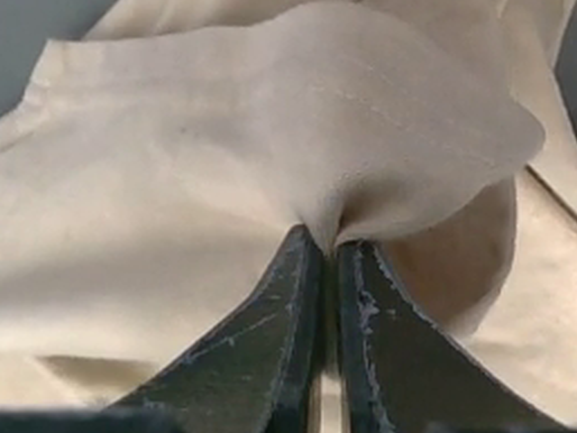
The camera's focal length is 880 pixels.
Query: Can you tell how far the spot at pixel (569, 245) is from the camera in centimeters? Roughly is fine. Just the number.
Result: 21
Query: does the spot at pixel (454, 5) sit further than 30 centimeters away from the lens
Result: No
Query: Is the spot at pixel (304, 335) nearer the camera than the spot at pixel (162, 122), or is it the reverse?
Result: spot at pixel (304, 335)
